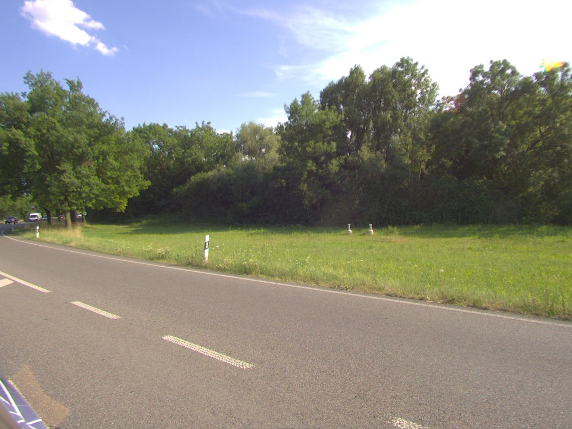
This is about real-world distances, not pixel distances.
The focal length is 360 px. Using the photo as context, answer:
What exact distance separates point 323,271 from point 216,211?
141ft

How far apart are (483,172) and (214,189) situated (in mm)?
32973

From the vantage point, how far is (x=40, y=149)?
33583 millimetres

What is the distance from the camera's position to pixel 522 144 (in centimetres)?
3435

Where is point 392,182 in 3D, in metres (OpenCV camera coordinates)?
(11.00, -3.24, 36.64)

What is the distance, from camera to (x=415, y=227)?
3192 cm

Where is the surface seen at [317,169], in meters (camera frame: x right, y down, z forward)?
(4.25, -5.77, 47.18)

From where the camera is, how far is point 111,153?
39505 millimetres

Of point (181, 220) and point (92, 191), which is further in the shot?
point (181, 220)

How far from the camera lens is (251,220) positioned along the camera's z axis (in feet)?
155

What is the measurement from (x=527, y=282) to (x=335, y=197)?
37608 millimetres

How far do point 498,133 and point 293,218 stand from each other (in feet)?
75.2

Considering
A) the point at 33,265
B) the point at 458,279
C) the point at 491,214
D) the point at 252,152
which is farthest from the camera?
the point at 252,152

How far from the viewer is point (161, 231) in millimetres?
48297

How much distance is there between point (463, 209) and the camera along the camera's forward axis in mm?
33768

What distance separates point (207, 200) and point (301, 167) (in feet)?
70.9

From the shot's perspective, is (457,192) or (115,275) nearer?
(115,275)

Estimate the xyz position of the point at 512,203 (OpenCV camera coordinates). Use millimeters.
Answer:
(20662, -936, 32394)

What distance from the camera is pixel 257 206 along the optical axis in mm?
46938

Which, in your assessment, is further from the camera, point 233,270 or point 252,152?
point 252,152

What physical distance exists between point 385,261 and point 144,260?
361 inches

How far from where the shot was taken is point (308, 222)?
42.4m

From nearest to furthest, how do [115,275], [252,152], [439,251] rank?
[115,275], [439,251], [252,152]
